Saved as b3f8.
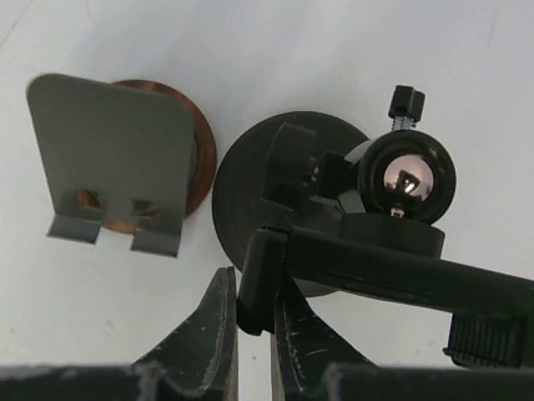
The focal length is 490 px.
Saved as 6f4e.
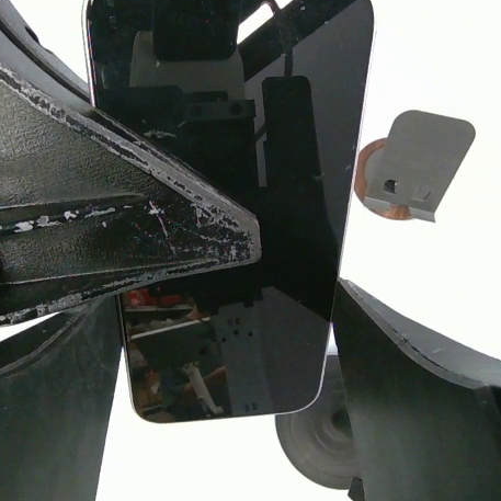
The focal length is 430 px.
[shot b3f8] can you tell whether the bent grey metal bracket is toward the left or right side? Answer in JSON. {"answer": "left"}
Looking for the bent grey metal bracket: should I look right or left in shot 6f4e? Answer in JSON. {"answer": "right"}
